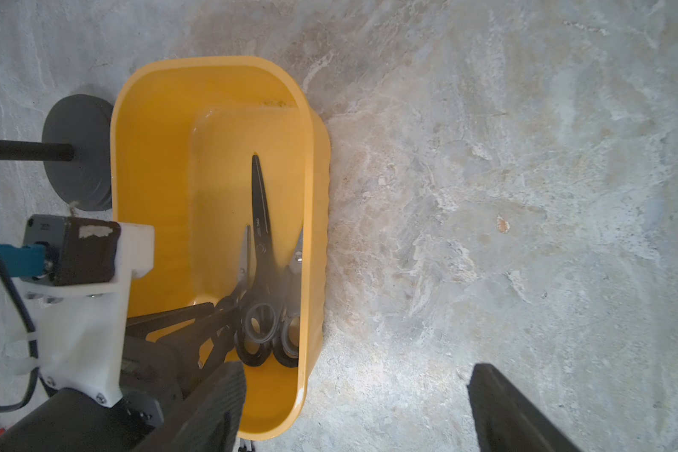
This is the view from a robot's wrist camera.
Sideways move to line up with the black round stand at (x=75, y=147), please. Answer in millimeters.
left 292
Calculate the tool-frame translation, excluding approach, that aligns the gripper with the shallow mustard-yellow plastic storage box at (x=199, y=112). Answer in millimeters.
left 144; up 47
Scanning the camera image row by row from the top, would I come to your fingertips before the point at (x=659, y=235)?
no
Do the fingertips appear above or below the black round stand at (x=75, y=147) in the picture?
below
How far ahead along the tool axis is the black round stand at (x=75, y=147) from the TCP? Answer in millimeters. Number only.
227
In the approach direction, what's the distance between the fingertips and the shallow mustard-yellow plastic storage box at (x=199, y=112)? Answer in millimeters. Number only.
207
